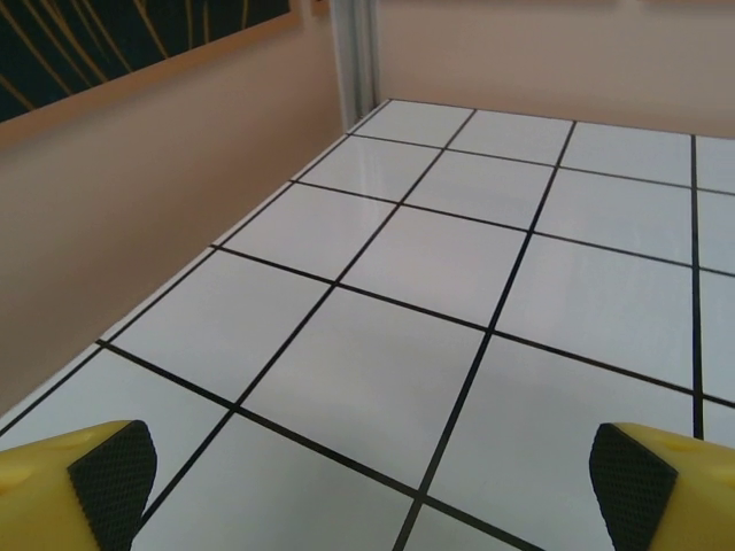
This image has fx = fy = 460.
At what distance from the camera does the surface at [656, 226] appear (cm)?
31.1
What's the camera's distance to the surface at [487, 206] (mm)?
348
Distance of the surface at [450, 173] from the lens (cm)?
39.0
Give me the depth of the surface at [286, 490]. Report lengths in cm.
19.6
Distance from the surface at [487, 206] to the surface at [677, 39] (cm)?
22.7
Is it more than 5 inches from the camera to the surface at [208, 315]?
Yes
